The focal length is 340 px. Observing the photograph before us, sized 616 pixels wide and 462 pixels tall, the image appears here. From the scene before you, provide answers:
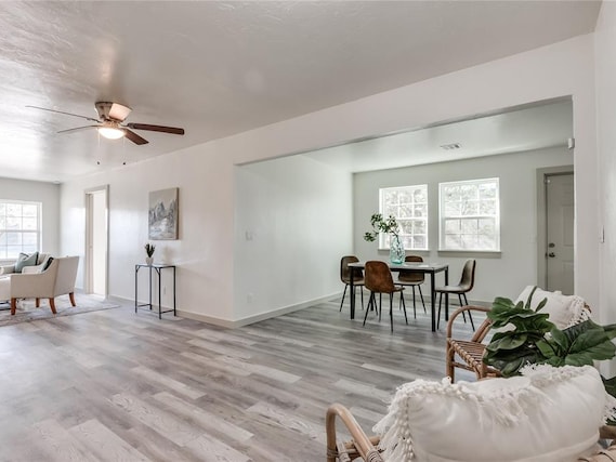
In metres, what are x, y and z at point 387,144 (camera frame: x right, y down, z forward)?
(1.10, -1.21, 4.73)

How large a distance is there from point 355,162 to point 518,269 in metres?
3.12

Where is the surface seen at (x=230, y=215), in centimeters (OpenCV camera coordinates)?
(-103, -20, 448)

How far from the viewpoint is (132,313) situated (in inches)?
210

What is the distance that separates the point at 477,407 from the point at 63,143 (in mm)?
5685

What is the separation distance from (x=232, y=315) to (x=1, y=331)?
115 inches

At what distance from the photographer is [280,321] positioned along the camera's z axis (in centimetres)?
475

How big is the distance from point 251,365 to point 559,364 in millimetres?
2633

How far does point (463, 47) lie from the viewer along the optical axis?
92.2 inches

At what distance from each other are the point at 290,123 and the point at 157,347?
2.84 meters

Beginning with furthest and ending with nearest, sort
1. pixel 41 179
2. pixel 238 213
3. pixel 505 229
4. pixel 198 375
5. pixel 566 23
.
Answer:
pixel 41 179
pixel 505 229
pixel 238 213
pixel 198 375
pixel 566 23

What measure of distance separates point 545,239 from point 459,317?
68.2 inches

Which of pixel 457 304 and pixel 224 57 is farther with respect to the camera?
pixel 457 304

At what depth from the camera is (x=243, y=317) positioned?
14.9 ft

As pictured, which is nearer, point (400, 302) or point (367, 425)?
point (367, 425)

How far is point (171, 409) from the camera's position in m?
2.33

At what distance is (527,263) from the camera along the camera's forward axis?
16.9ft

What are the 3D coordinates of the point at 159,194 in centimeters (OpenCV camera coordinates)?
(-237, -59, 544)

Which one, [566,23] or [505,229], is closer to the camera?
[566,23]

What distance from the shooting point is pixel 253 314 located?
4.71 m

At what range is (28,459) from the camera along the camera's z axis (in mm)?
1837

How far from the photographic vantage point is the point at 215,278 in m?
4.66

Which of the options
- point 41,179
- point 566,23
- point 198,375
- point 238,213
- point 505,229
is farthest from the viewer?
point 41,179
